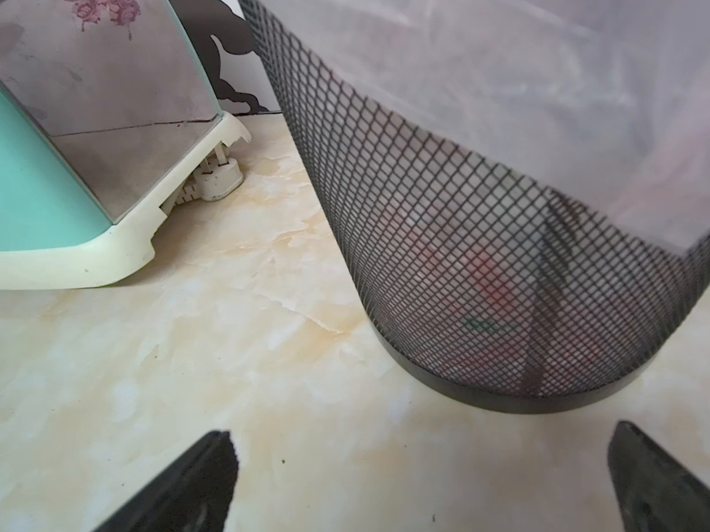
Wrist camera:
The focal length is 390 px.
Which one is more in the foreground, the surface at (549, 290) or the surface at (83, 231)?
surface at (549, 290)
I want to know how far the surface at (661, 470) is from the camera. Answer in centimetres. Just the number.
7.0
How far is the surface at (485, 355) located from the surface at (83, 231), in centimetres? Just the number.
24.8
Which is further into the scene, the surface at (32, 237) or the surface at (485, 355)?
surface at (32, 237)
